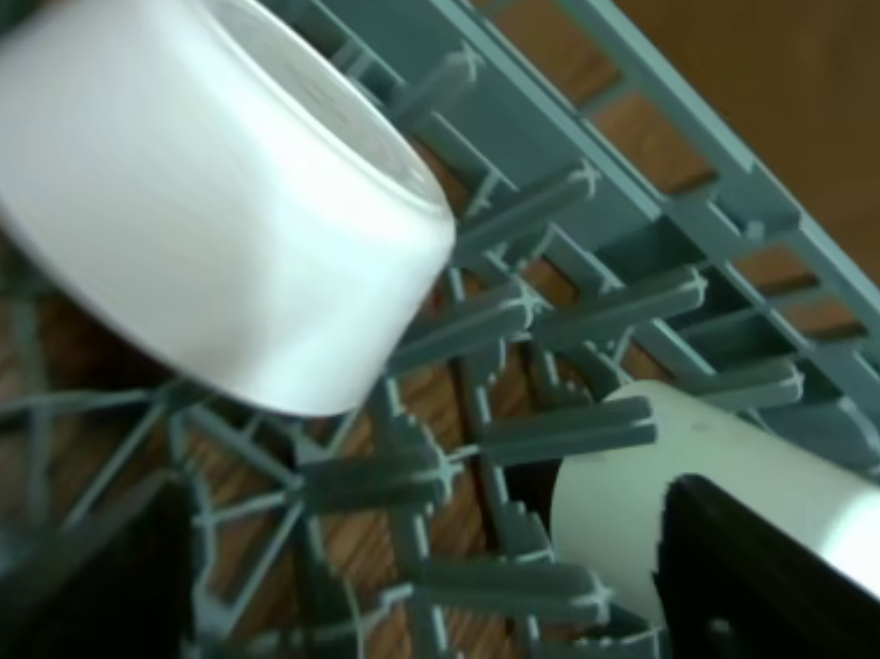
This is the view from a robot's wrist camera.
Q: Seen from the camera, does the upturned white dish at <199, 194> have to move closer or farther to get over to the white cup?
A: farther
Q: I need the upturned white dish at <199, 194> at the white cup. Do I move it left or right in the picture?
A: right
Q: To head to the upturned white dish at <199, 194>, should the white cup move down or up in the image?
A: up
